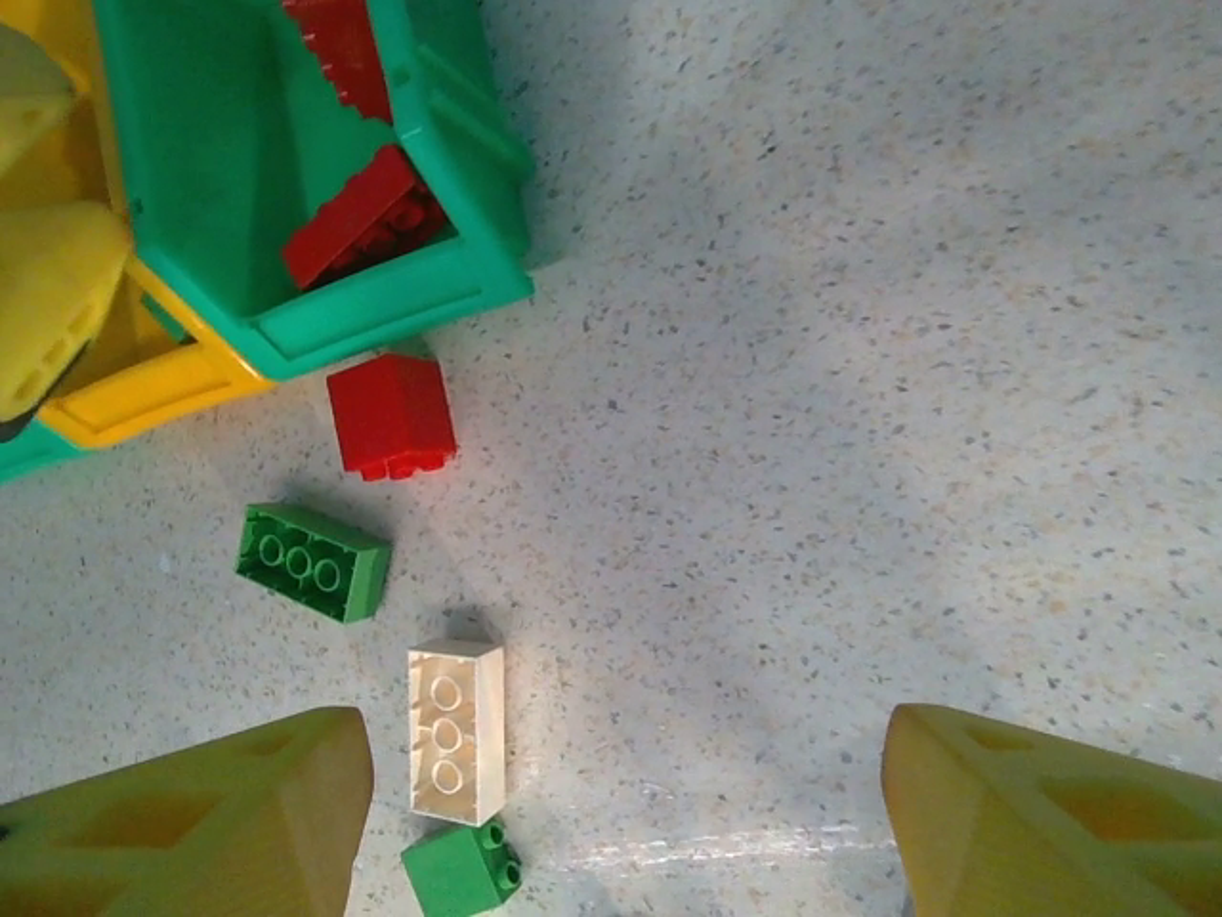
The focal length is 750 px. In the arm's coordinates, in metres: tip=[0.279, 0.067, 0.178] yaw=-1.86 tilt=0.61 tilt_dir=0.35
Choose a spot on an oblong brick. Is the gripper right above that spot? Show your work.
Oblong brick: at (314, 562)
Going straight down, the gripper lands at: (817, 577)
Gap right in the image ~ -0.198 m
Gap up in the image ~ 0.000 m
Image right, in the arm's axes = (cos(yaw), sin(yaw)) = (cos(-1.86), sin(-1.86)) = (-0.285, -0.958)
Image up, in the arm's axes = (-sin(yaw), cos(yaw)) = (0.958, -0.285)
Move = gap right * image right + gap up * image up = -0.198 * (-0.285, -0.958) + 0.000 * (0.958, -0.285) = (0.056, 0.190) m
Goal = tip + move = (0.279, 0.067) + (0.056, 0.190) = (0.335, 0.257) m
Distance to move = sqrt(0.056**2 + 0.190**2) = 0.198 m
Lined up (within 0.02 m)? 0.198 >= 0.02, so no
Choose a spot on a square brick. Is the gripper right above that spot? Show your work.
Square brick: at (390, 413)
Going straight down, the gripper lands at: (817, 577)
Gap right in the image ~ -0.148 m
Gap up in the image ~ 0.058 m
Image right, in the arm's axes = (cos(yaw), sin(yaw)) = (cos(-1.86), sin(-1.86)) = (-0.285, -0.958)
Image up, in the arm's axes = (-sin(yaw), cos(yaw)) = (0.958, -0.285)
Move = gap right * image right + gap up * image up = -0.148 * (-0.285, -0.958) + 0.058 * (0.958, -0.285) = (0.098, 0.125) m
Goal = tip + move = (0.279, 0.067) + (0.098, 0.125) = (0.377, 0.192) m
Distance to move = sqrt(0.098**2 + 0.125**2) = 0.159 m
Lined up (within 0.02 m)? 0.159 >= 0.02, so no
